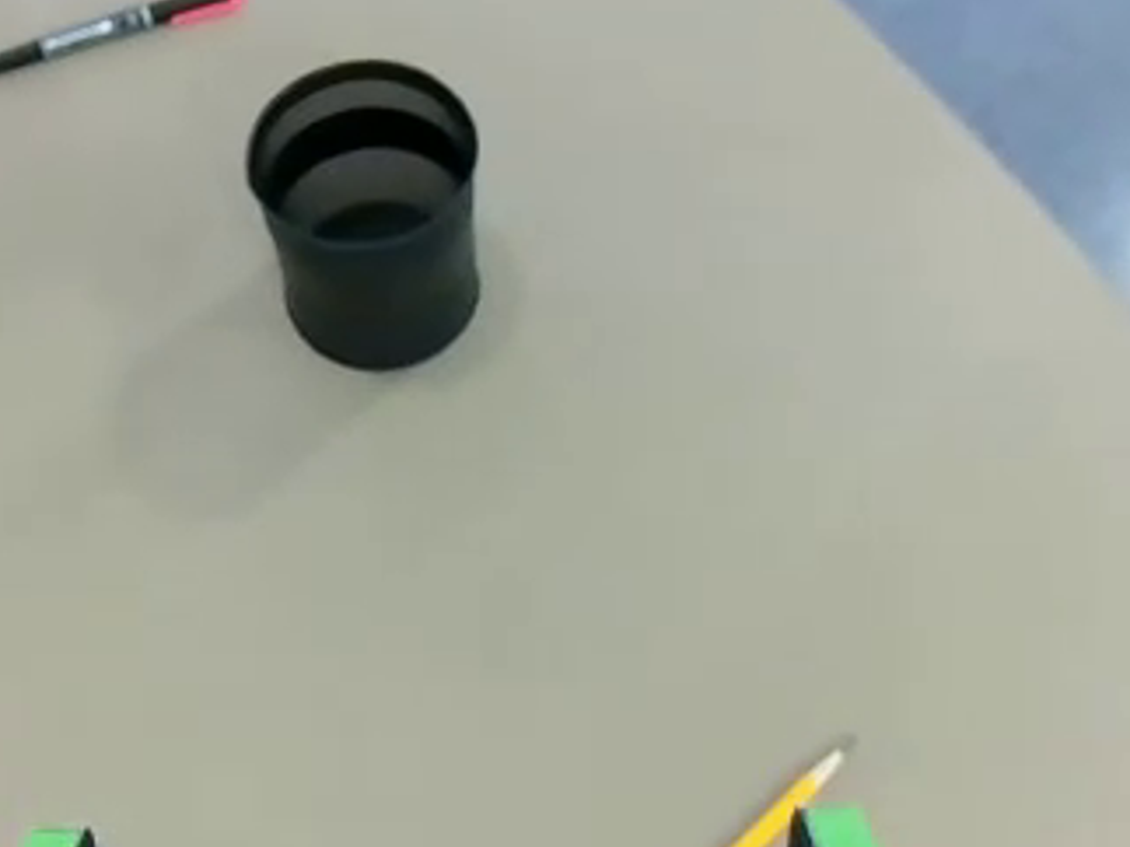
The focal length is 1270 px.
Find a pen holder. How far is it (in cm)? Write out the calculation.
Pixel: (365, 152)
Endpoints: (363, 64), (363, 369)
Apparent size = 369 - 64 = 305 px
True size ~ 12.1 cm
Distance from the camera = focal length * true size / apparent size = 1270 * 12.1 / 305 = 50.4 cm
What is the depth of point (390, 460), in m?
0.504
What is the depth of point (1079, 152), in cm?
164.7
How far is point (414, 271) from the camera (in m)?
0.451
